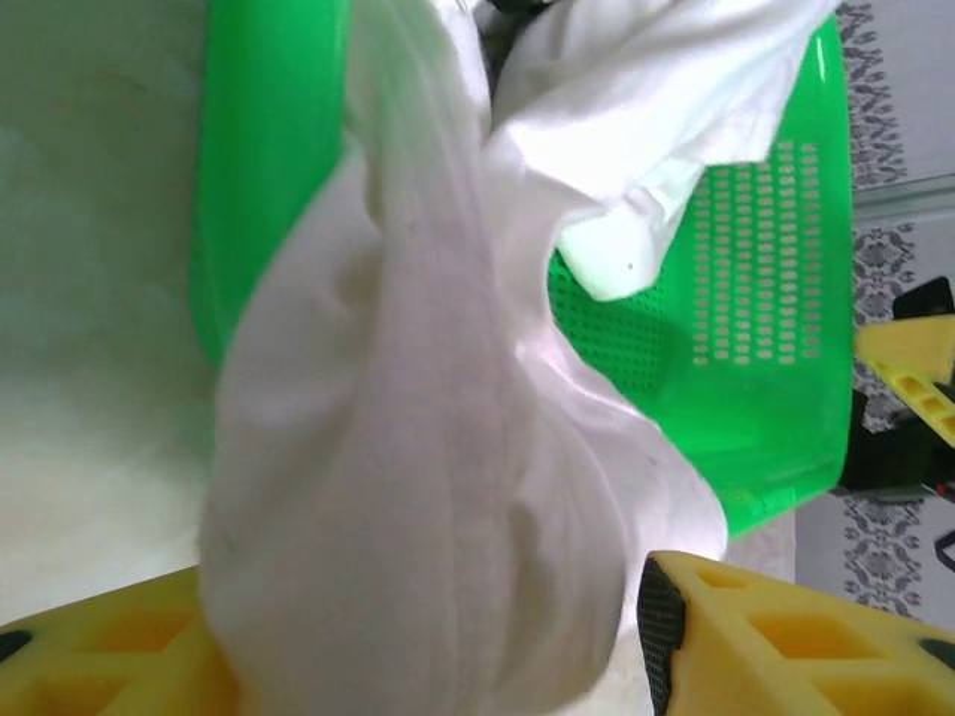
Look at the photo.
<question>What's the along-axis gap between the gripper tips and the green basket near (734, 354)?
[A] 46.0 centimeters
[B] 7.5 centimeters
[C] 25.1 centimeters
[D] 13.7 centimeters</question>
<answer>C</answer>
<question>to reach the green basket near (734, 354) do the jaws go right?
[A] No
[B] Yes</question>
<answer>B</answer>
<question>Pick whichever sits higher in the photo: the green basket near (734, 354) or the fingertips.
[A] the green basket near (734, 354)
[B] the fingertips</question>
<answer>A</answer>
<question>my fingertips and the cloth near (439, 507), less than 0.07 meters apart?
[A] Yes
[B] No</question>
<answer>A</answer>
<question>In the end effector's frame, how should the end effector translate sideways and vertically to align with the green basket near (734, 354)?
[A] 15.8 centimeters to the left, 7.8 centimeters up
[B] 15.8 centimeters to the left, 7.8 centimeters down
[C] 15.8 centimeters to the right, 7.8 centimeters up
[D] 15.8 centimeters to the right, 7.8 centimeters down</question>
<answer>D</answer>
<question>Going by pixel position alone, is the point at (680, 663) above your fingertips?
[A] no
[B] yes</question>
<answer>A</answer>
